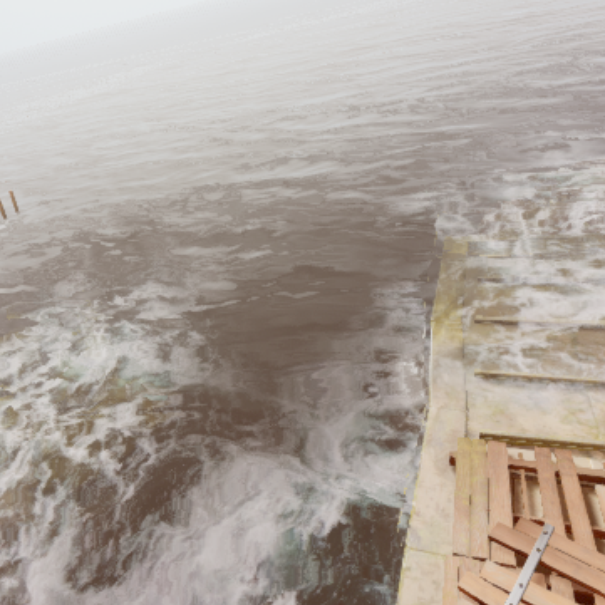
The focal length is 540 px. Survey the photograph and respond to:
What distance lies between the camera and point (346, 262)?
16.5 m

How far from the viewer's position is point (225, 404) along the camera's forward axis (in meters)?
11.7

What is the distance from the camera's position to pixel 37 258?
20.8 meters

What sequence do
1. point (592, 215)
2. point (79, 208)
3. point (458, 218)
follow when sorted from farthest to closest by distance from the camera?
point (79, 208), point (458, 218), point (592, 215)

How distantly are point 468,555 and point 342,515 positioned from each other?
2.68 m

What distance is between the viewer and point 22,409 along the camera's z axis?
473 inches

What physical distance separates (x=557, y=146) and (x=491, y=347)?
1381cm

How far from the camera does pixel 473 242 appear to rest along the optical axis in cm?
1465

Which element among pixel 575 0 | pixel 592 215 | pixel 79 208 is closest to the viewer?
pixel 592 215

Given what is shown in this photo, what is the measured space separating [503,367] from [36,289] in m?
15.5

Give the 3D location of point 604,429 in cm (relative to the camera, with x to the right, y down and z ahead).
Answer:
(429, 177, 889)

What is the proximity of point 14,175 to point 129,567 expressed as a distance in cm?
3377

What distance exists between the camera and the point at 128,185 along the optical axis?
27.3 metres

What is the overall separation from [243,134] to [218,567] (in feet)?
89.5

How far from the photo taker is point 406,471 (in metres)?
9.50

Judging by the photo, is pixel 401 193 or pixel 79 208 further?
pixel 79 208

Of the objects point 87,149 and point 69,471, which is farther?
point 87,149

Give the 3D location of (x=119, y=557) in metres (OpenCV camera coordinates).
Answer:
(-2.99, 4.06, 8.83)

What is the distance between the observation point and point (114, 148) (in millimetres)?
35487

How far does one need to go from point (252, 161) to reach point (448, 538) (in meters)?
22.2

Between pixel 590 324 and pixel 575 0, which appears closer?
pixel 590 324

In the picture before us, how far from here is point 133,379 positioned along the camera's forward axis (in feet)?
41.0

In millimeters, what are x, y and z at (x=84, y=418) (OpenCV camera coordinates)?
(-4743, 2476, 11375)
